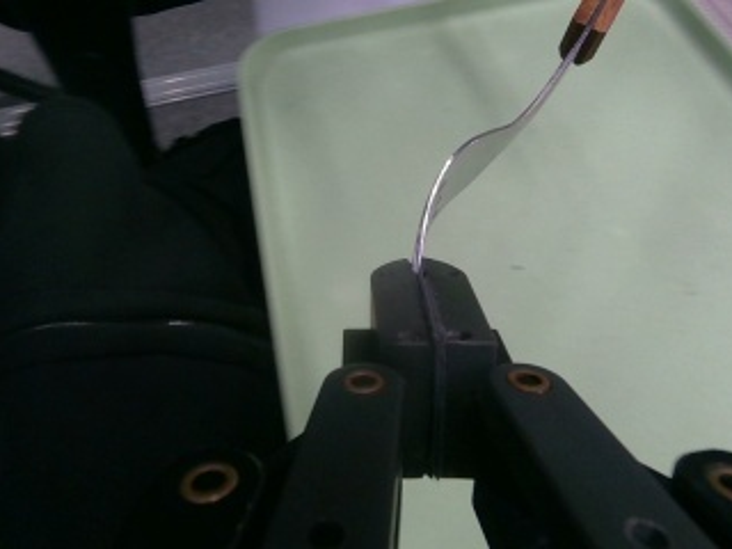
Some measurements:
Check the photo: how much farther is the spot at pixel [239, 188] than the spot at pixel [707, 401]?
a) 0.144m
b) 0.082m
a) 0.144m
Check: the spot at pixel [691, 124] nearer than 0.11m to camera?
a) No
b) Yes
a) No
Compared with the spot at pixel [513, 76], is the spot at pixel [696, 202] farther from the camera?
a) Yes
b) No
b) No
Could you check if the spot at pixel [399, 406] is closer to the camera than 0.1m?
a) No
b) Yes
b) Yes
dist the spot at pixel [691, 124] to the spot at pixel [399, 406]?
a) 0.145m
b) 0.491m
c) 0.267m
c) 0.267m
Quick sanity check: the spot at pixel [639, 122] more than 0.15m out from the camera?
a) Yes
b) No
a) Yes
